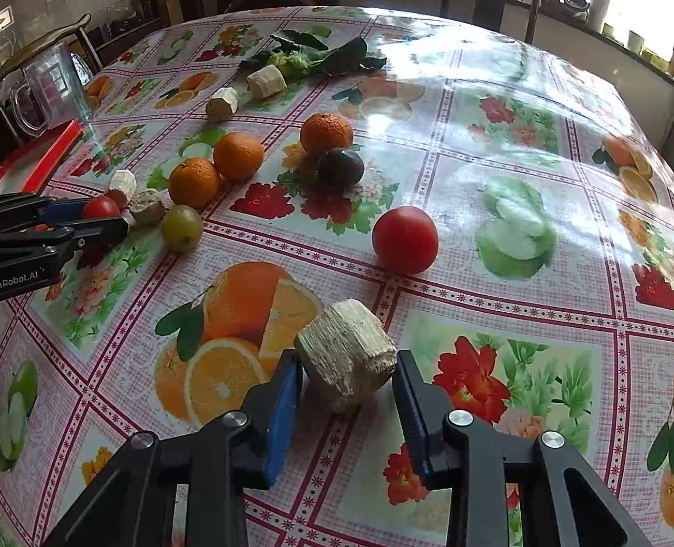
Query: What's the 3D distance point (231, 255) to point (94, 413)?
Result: 4.7 inches
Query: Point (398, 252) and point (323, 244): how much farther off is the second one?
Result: 1.0 inches
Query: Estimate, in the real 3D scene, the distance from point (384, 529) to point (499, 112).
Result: 12.3 inches
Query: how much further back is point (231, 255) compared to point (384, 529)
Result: 3.2 inches
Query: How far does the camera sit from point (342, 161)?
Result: 7.2 inches
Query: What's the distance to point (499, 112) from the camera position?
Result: 9.3 inches
